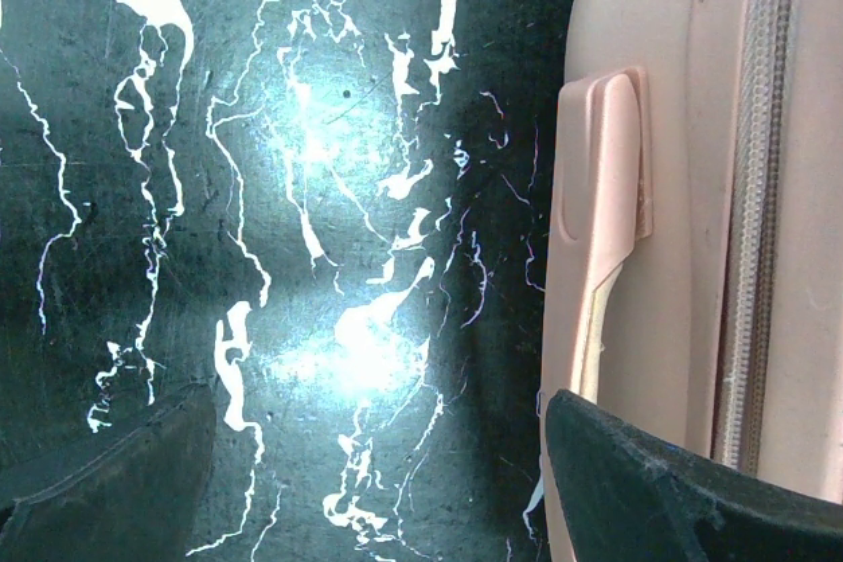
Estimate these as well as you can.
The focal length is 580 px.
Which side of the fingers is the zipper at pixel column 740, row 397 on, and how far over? 8.3 centimeters to the right.
